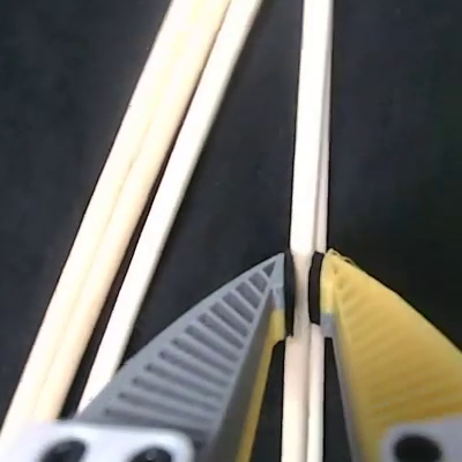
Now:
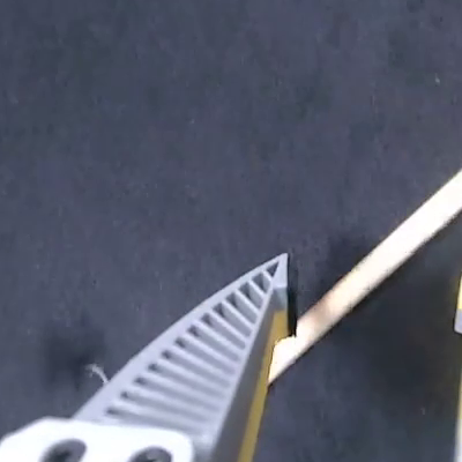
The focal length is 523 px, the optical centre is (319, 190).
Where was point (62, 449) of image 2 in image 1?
on the gripper
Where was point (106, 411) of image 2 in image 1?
on the gripper
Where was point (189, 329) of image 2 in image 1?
on the gripper
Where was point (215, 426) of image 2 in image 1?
on the gripper
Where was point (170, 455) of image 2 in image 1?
on the gripper
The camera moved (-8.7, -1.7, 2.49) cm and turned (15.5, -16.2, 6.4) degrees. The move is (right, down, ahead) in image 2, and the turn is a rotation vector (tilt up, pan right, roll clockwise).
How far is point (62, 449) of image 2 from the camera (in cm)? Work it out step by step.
In image 1: it moves with the camera, so can't triangulate
Depth ≈ 7.2 cm
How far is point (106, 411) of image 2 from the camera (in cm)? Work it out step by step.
In image 1: it moves with the camera, so can't triangulate
Depth ≈ 8.2 cm
